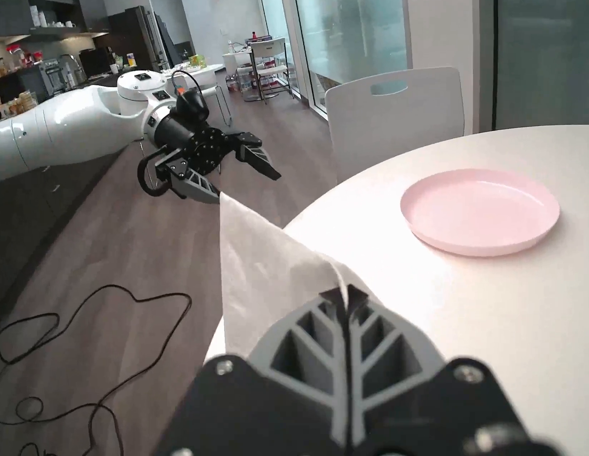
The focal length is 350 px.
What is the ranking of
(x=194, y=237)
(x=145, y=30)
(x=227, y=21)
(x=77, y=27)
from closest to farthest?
(x=194, y=237)
(x=77, y=27)
(x=145, y=30)
(x=227, y=21)

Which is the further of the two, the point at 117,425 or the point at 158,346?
the point at 158,346

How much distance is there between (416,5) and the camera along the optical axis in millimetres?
1296

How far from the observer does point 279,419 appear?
67 millimetres

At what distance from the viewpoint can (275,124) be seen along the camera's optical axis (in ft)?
13.289

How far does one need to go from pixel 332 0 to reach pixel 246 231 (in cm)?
306.7

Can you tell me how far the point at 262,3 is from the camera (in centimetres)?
545.9

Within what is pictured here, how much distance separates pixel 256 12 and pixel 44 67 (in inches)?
147.15

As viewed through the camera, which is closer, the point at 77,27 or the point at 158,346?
the point at 158,346

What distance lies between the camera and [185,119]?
48.0 cm

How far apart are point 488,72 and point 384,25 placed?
1.077 metres

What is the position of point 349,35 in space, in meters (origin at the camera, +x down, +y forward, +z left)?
(-1.476, 2.496, -0.394)

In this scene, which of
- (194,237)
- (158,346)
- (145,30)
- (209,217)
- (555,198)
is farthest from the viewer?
(145,30)

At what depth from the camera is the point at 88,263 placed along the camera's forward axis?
2.146 meters

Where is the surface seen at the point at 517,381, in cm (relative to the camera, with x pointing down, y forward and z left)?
(11.1, 21.9, -15.4)

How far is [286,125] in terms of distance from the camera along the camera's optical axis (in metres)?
3.909

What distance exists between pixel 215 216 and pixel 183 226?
21.4cm

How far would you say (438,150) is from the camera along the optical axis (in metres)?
0.585

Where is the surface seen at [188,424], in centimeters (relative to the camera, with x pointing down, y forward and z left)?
(3.8, 6.7, 2.1)

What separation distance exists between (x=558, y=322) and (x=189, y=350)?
1371mm

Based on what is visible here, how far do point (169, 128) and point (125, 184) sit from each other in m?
3.111

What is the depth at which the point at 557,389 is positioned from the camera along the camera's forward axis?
204 millimetres

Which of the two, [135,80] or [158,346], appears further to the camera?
[158,346]
